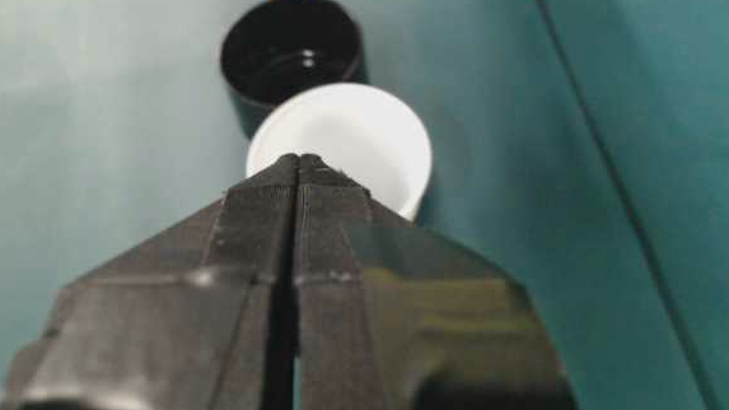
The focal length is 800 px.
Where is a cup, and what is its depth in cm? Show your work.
Pixel: (298, 43)
Edges: (222, 71), (344, 10)
Span in the image = √((344 - 222)² + (71 - 10)²) = 136 px
Physical span ≈ 6.8 cm
Distance from the camera = focal length · physical span / span in the image = 800 · 6.8 / 136 = 40.0 cm
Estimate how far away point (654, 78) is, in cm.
42.1
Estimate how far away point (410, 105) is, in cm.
43.1
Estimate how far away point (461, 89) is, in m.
0.431
